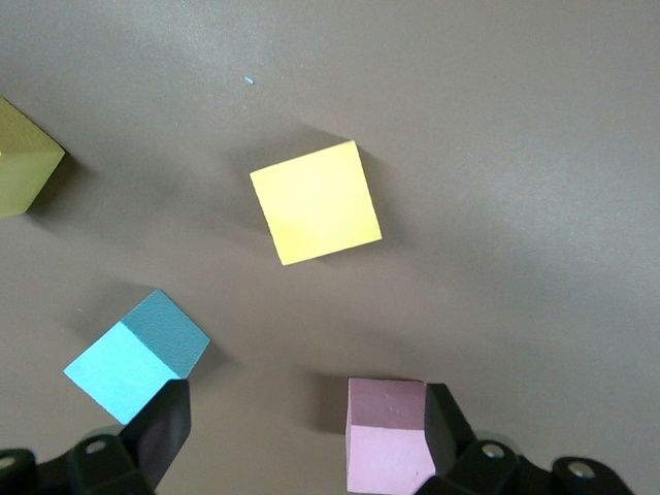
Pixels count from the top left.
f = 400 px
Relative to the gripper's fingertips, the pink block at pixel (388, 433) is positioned 4.9 centimeters right, 7.5 centimeters down and 10.9 centimeters forward.
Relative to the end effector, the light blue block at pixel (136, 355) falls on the left.
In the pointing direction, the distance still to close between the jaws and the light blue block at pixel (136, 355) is 10.3 centimeters.
